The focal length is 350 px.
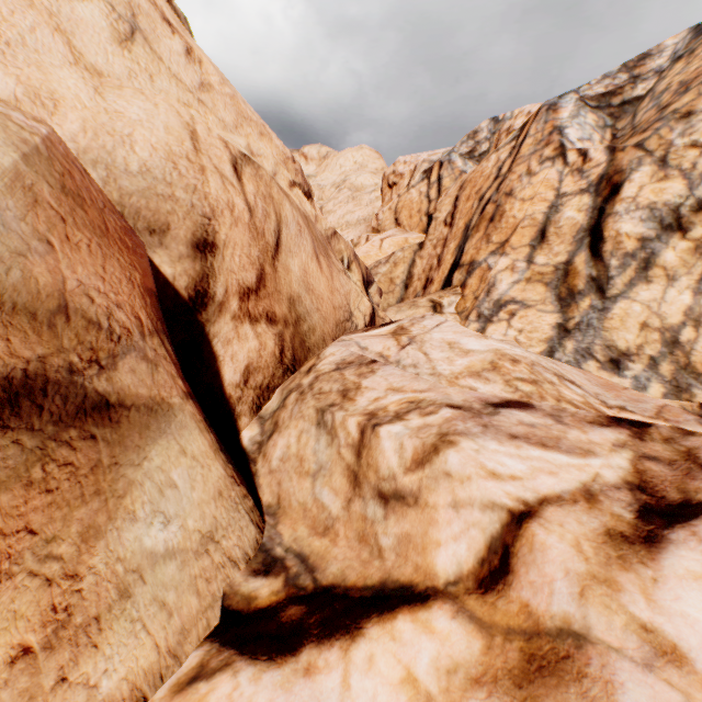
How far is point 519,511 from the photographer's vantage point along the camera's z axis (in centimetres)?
239

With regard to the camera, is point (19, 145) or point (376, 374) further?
point (376, 374)

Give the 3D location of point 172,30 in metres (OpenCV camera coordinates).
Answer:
(-3.65, -6.57, 7.18)

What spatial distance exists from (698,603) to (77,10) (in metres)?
9.39

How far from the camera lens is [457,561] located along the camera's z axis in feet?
8.50

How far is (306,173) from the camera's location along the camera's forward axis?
58.4 m

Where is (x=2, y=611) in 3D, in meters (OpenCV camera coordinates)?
(-2.15, 1.61, 2.17)

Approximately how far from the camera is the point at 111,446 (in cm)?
307

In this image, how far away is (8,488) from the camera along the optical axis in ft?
7.90

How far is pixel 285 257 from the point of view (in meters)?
6.65

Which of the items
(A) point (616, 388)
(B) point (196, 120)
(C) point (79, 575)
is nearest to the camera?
(C) point (79, 575)

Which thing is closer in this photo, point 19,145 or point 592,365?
point 19,145

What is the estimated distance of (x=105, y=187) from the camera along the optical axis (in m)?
4.46

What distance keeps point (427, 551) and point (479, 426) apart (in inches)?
45.7

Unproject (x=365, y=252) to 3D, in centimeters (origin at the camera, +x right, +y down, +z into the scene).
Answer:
(128, -847, 3030)

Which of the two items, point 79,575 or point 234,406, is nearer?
point 79,575

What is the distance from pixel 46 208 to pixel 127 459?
215 centimetres

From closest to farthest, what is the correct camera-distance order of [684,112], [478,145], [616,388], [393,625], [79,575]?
[393,625], [79,575], [616,388], [684,112], [478,145]

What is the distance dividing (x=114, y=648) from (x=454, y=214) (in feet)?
71.5

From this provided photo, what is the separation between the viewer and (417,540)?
2900mm

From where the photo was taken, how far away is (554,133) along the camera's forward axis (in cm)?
1346

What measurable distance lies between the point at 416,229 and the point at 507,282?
19.6 m

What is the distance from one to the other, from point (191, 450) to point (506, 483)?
2.97m
